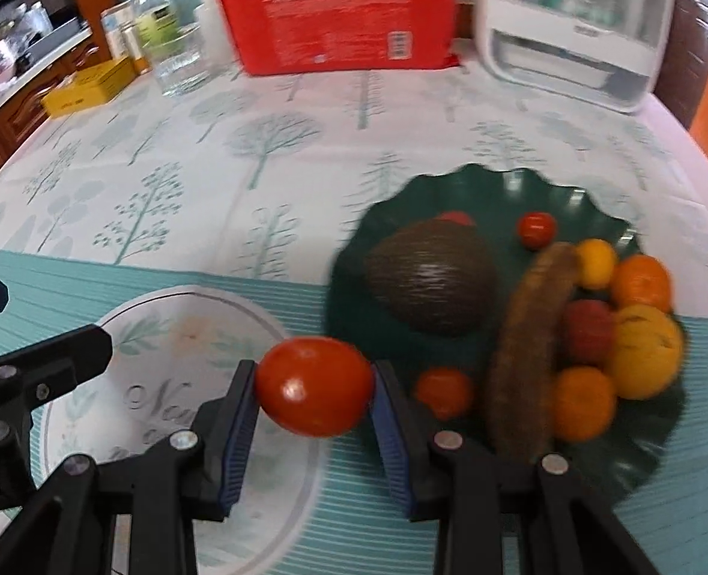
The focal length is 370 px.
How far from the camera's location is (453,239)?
17.4cm

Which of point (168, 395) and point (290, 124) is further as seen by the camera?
point (290, 124)

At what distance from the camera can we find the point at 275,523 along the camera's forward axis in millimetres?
155

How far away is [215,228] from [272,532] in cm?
21.6

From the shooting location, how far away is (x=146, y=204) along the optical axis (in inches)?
11.37

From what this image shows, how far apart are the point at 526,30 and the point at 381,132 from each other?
22.8 centimetres

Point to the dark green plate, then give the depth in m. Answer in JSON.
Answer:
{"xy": [468, 197], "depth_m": 0.248}

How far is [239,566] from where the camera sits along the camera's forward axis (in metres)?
0.14

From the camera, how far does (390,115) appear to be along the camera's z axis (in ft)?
1.12

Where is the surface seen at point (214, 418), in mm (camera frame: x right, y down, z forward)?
(-35, 34, 84)

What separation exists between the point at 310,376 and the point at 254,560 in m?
0.13

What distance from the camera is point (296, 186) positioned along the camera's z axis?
28.8 cm

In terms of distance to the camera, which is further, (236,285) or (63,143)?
(63,143)

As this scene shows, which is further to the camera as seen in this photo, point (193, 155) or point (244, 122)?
point (244, 122)

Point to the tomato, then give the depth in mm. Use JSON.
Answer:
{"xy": [314, 385], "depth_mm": 102}

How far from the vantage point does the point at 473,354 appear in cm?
19.4

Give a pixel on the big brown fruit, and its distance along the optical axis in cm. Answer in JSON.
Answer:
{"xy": [426, 276], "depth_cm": 17.1}

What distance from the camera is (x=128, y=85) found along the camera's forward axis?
478mm

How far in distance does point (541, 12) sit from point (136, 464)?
483 mm

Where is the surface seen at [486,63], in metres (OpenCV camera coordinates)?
(0.177, -0.280, 0.383)
